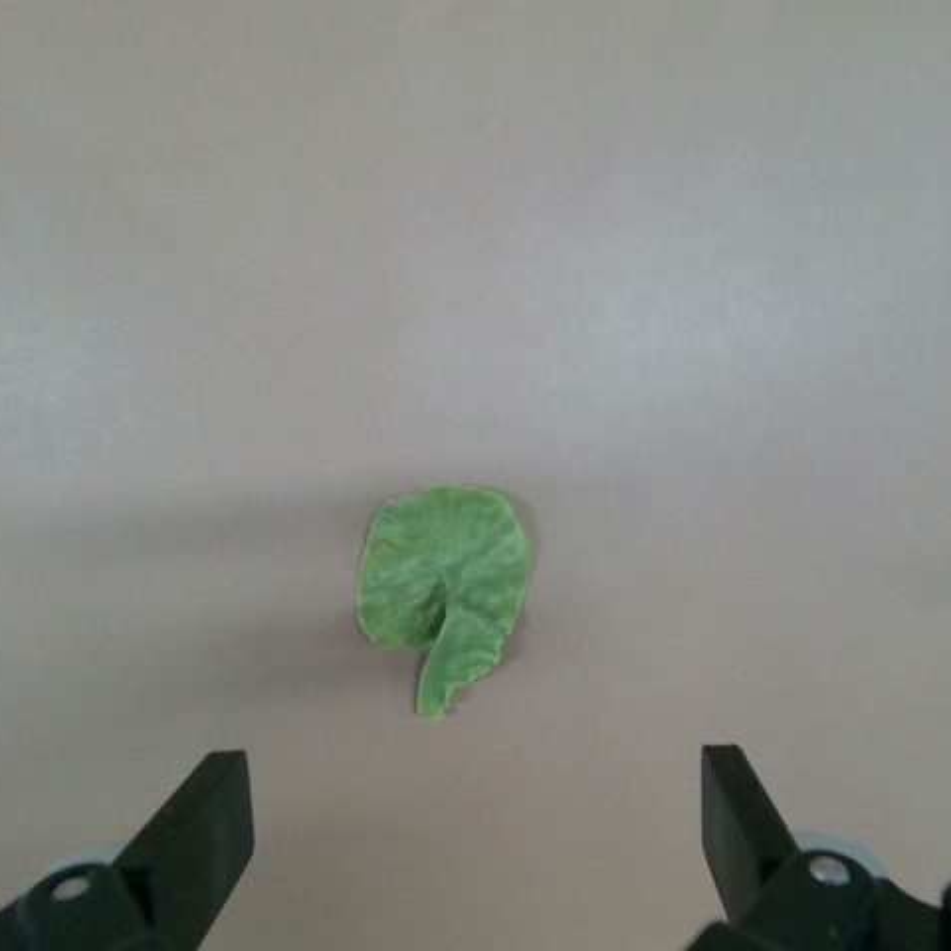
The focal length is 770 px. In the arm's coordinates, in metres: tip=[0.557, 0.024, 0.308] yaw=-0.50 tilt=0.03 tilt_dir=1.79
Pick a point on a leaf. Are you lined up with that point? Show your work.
Leaf: pixel (442, 579)
Spot straight below the gripper: (518, 530)
Gap right in the image ≈ -0.047 m
Gap up in the image ≈ -0.031 m
Image right, in the arm's axes = (cos(yaw), sin(yaw)) = (cos(-0.50), sin(-0.50)) = (0.878, -0.479)
Image up, in the arm's axes = (-sin(yaw), cos(yaw)) = (0.479, 0.878)
Move = gap right · image right + gap up · image up = -0.047 · (0.878, -0.479) + (-0.031) · (0.479, 0.878) = (-0.056, -0.005) m
New position = tip + move = (0.557, 0.024) + (-0.056, -0.005) = (0.501, 0.019) m
Distance to move = √((-0.056)² + (-0.005)²) = 0.056 m
Lined up (within 0.02 m)? 0.056 ≥ 0.02, so no
